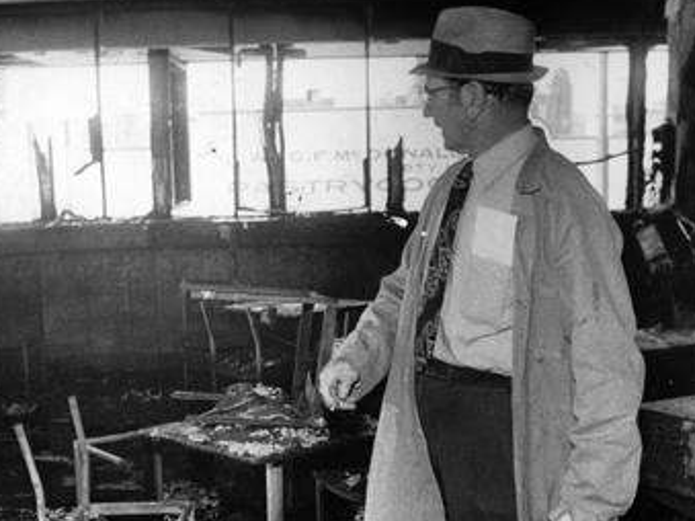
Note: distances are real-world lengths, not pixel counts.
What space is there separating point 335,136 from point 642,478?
889 centimetres

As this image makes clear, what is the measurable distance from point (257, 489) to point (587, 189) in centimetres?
453

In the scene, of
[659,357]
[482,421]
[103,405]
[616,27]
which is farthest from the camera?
[616,27]

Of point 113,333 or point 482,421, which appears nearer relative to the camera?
point 482,421

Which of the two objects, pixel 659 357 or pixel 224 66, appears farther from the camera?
pixel 224 66

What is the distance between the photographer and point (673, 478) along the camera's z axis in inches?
152

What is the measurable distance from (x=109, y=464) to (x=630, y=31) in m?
7.52

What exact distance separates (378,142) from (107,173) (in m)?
3.35

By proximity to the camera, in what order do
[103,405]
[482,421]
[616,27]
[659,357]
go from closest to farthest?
[482,421]
[659,357]
[103,405]
[616,27]

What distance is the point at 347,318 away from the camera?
8.39 m

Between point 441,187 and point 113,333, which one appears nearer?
point 441,187

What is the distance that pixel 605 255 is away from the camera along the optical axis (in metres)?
2.64

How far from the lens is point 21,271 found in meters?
10.9

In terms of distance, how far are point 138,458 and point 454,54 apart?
5.70 m

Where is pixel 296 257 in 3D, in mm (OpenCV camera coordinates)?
(-572, -34, 11332)

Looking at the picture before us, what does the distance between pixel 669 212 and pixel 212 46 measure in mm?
5493

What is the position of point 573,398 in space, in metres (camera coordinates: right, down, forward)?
(0.58, 0.36, 2.63)

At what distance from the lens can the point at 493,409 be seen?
109 inches

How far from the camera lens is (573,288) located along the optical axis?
8.53 ft

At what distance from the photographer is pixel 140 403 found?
9.80 m

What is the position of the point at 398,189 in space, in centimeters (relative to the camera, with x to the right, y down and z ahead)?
(59, -81, 1165)

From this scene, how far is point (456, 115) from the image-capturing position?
9.44 feet

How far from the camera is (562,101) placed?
12758mm
